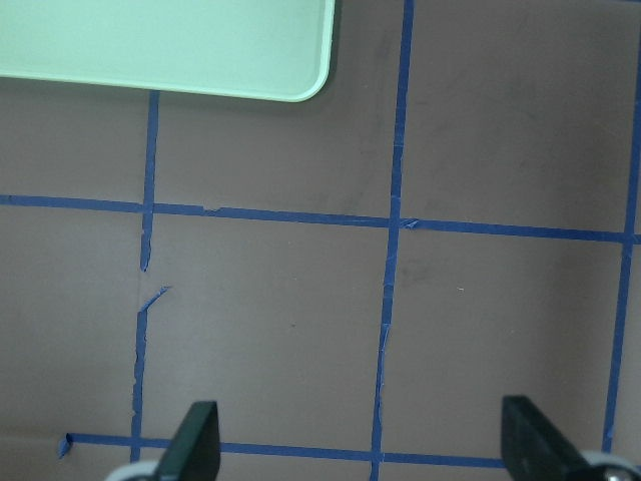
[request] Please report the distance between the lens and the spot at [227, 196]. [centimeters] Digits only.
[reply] 45.8
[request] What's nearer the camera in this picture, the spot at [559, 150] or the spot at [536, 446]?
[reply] spot at [536, 446]
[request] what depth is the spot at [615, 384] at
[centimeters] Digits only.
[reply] 47.1
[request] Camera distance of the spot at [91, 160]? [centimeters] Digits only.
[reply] 45.5
